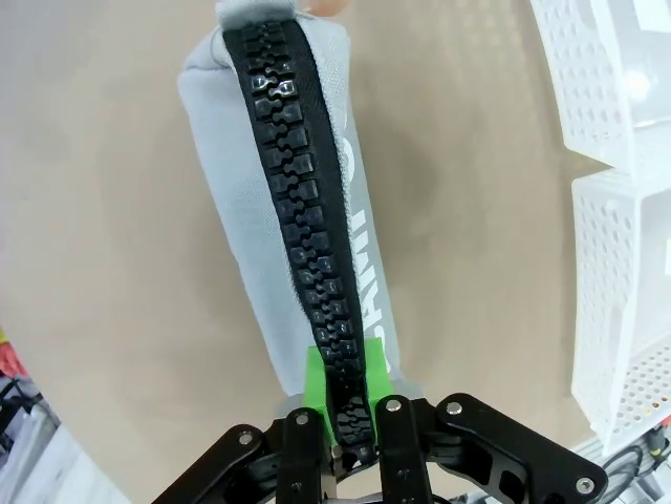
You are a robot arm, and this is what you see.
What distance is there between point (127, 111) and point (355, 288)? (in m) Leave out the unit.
0.153
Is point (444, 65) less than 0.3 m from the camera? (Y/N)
Y.
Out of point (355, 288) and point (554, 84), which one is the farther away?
point (554, 84)
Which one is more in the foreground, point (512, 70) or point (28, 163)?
point (28, 163)
